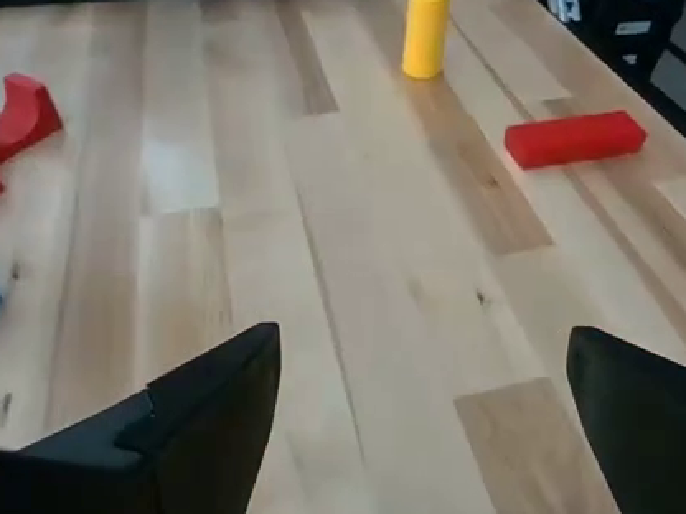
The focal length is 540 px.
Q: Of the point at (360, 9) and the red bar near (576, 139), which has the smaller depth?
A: red bar near (576, 139)
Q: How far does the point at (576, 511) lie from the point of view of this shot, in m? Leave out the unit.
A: 0.196
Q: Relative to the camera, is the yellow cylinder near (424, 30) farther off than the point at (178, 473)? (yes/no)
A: Yes.
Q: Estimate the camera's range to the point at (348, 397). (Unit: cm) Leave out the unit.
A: 23.0
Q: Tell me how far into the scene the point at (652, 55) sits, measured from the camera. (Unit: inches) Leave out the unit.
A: 25.0
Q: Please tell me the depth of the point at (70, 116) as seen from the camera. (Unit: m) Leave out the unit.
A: 0.370
